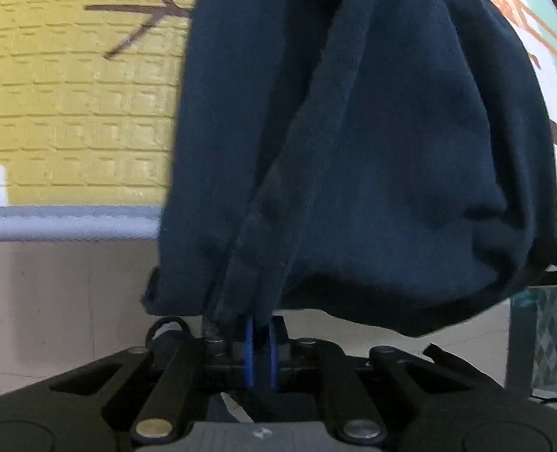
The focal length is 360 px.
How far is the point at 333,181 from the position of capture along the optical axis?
16.2cm

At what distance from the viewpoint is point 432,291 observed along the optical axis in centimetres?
17.6

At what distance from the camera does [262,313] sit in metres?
0.13

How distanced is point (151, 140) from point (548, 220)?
0.26m

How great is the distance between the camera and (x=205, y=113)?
0.15 m

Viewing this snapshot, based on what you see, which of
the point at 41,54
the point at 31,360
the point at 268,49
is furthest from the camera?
the point at 31,360

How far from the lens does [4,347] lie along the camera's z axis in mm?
643

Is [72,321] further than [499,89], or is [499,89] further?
[72,321]

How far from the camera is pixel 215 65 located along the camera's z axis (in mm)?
157

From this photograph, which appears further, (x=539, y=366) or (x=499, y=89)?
(x=539, y=366)

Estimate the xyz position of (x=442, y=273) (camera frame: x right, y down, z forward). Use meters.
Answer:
(0.090, 0.025, 0.180)

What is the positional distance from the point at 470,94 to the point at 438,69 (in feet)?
0.09

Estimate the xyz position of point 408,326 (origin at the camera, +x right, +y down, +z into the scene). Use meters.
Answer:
(0.077, 0.059, 0.195)

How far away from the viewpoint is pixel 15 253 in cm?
69.2

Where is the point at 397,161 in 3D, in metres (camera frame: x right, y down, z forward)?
(0.060, -0.033, 0.172)

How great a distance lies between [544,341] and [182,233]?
2.00 metres

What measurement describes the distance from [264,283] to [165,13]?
142mm

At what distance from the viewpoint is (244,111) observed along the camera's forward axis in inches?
6.36

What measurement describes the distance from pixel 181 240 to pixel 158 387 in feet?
0.26

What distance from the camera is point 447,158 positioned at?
17.9cm

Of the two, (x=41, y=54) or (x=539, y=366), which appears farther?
(x=539, y=366)

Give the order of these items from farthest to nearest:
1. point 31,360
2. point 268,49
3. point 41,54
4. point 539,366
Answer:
point 539,366 → point 31,360 → point 268,49 → point 41,54

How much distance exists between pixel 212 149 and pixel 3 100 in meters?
0.10
